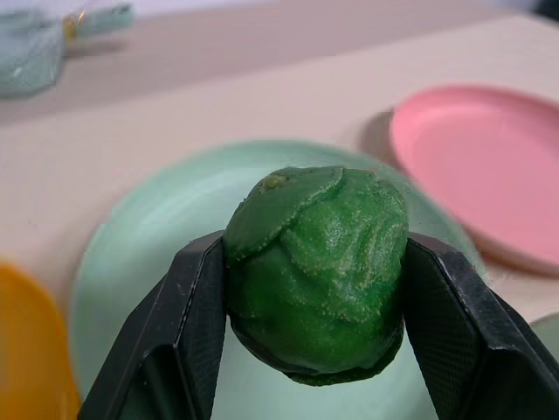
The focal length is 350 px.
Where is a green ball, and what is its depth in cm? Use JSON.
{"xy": [315, 240], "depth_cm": 7.6}
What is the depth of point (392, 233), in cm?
8.5
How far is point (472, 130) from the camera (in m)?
0.284
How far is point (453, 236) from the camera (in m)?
0.184
